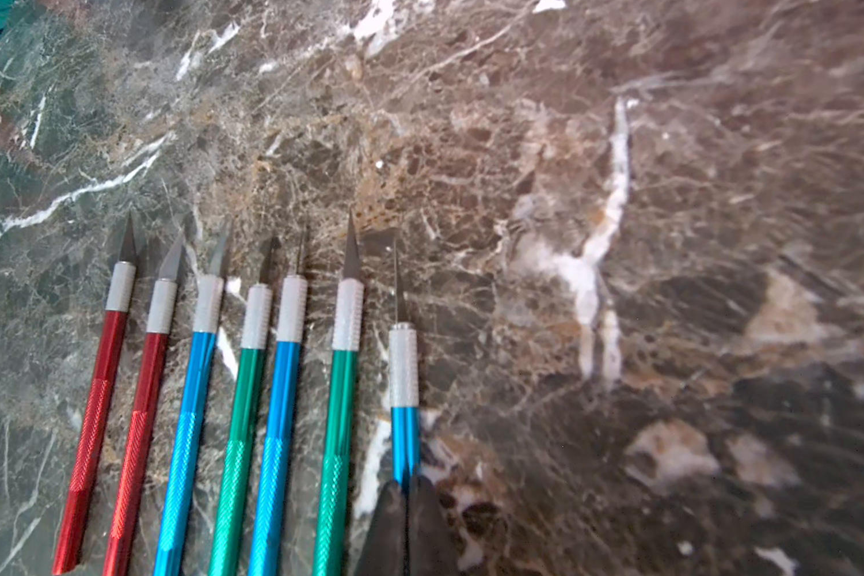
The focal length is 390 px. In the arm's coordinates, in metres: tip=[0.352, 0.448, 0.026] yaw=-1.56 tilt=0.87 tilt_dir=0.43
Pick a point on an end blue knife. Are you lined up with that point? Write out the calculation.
End blue knife: pixel (404, 433)
Going straight down, the gripper lands at: (420, 488)
Error right in the picture ≈ -0.003 m
Error up in the picture ≈ 0.013 m
Picture right, in the arm's axes = (cos(yaw), sin(yaw)) = (cos(-1.56), sin(-1.56)) = (0.011, -1.000)
Picture up, in the arm's axes = (-sin(yaw), cos(yaw)) = (1.000, 0.011)
Move = error right · picture right + error up · picture up = -0.003 · (0.011, -1.000) + 0.013 · (1.000, 0.011) = (0.013, 0.003) m
Goal = tip + move = (0.352, 0.448) + (0.013, 0.003) = (0.365, 0.451) m
Length of the move = √(0.013² + 0.003²) = 0.013 m
Lined up (within 0.02 m)? 0.013 < 0.02, so yes
